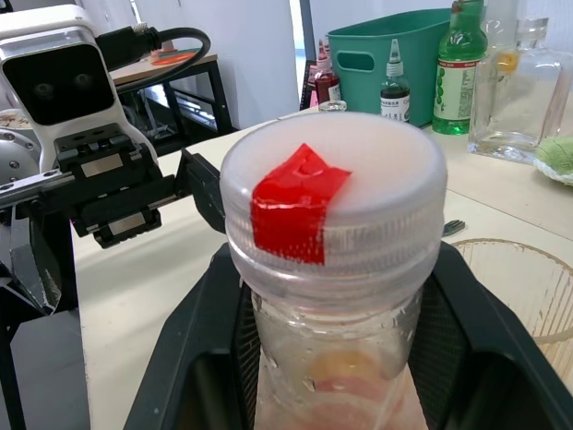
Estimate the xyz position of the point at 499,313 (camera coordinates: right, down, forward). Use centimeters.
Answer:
(3.6, 1.7, 6.0)

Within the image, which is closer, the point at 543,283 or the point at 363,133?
the point at 363,133

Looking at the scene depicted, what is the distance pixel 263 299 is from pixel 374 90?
524mm

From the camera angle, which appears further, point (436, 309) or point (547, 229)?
point (547, 229)

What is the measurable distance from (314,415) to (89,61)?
0.546ft

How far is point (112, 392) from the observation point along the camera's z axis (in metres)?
0.247

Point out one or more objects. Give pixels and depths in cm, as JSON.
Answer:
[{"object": "cap", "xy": [332, 193], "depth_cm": 5.5}]

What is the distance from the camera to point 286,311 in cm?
6.3

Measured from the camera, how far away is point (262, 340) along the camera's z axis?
0.242 ft

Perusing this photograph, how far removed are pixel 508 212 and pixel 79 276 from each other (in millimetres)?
432

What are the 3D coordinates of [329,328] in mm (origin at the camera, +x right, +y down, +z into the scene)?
(8, 20, 63)

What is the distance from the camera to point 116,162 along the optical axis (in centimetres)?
17.5

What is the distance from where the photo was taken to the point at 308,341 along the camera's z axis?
0.066m

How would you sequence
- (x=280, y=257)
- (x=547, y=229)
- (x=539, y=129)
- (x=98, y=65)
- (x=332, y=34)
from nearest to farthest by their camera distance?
1. (x=280, y=257)
2. (x=98, y=65)
3. (x=547, y=229)
4. (x=539, y=129)
5. (x=332, y=34)

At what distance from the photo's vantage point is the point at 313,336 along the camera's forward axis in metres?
0.065

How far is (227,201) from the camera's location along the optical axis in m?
0.061

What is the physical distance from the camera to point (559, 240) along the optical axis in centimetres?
31.1

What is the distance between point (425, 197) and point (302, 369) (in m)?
0.042
